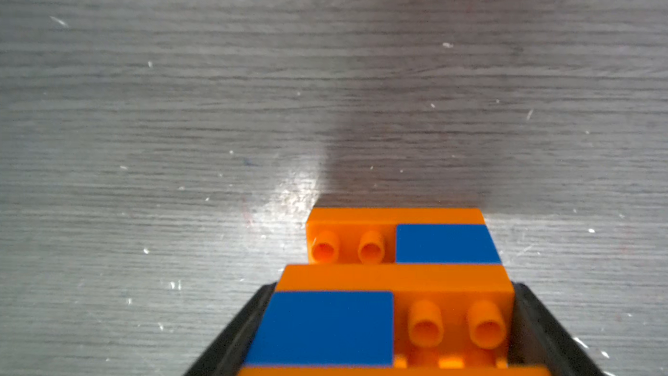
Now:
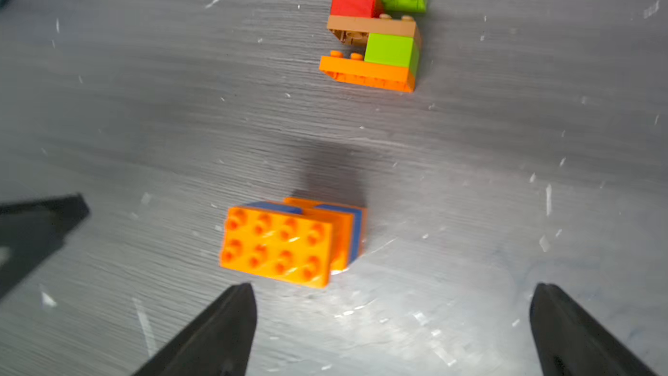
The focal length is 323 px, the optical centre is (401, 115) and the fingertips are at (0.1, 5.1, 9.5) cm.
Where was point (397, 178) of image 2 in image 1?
[536, 140]
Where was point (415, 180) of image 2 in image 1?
[575, 137]
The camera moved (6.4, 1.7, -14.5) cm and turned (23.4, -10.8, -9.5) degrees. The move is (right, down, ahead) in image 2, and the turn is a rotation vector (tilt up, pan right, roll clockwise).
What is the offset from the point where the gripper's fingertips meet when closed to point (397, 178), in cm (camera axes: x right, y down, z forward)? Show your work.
In image 1: (536, 140)
Lens distortion: small
Without the rotation = (536, 140) rotated by (-23.4, 10.8, 9.5) degrees = (623, 334)
Parallax in x = 623 - 397 = 226 px
Pixels from centre = 623 - 401 = 222 px
Depth = (focal length * move right - pixels from centre * move ahead) / parallax = (323 * 6.4 - 222 * (-14.5)) / 226 = (2067.2 - (-3219)) / 226 = 5286.2 / 226 = 23.4 cm
Right of the camera: about -0.4 cm
Down from the camera: about 4.3 cm
Offset = (right, down, depth) - fingertips = (-0.4, 4.3, 23.4) - (0.1, 5.1, 9.5) = (-0.5, -0.8, 13.9) cm
Between the fingers? no
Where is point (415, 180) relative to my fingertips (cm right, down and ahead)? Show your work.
In image 1: (575, 137)
Lens distortion: small
Without the rotation = (575, 137) rotated by (-23.4, 10.8, 9.5) degrees = (680, 343)
Parallax in x = 680 - 415 = 265 px
Pixels from centre = 680 - 401 = 279 px
Depth = (focal length * move right - pixels from centre * move ahead) / parallax = (323 * 6.4 - 279 * (-14.5)) / 265 = (2067.2 - (-4045.5)) / 265 = 6112.7 / 265 = 23.1 cm
Right of the camera: about 1.0 cm
Down from the camera: about 4.3 cm
Offset = (right, down, depth) - fingertips = (1.0, 4.3, 23.1) - (0.1, 5.1, 9.5) = (0.9, -0.8, 13.6) cm
Between the fingers? no
